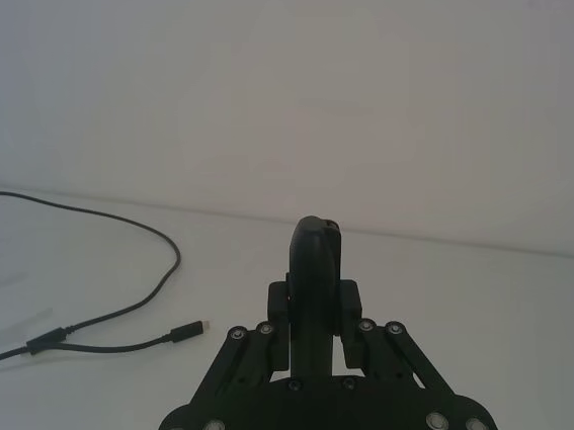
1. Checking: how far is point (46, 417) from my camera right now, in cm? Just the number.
27.8
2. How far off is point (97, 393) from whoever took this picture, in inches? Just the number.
11.6
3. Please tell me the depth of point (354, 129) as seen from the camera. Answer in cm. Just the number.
50.3
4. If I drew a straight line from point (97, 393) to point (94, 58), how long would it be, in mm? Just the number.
444
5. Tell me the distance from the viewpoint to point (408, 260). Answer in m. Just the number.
0.438
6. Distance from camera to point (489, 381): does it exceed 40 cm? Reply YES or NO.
NO.
